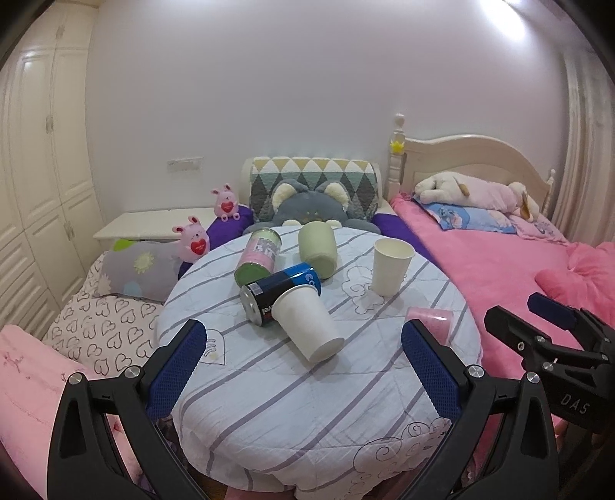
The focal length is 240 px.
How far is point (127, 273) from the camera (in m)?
0.918
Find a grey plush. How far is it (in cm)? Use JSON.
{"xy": [308, 205], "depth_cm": 103.3}
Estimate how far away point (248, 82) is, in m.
1.010
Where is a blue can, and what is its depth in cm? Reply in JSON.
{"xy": [257, 295], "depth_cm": 30.6}
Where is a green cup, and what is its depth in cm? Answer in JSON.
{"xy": [317, 238], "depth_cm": 43.4}
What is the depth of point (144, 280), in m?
0.908
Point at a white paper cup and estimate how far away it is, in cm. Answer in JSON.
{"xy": [300, 311], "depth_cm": 28.2}
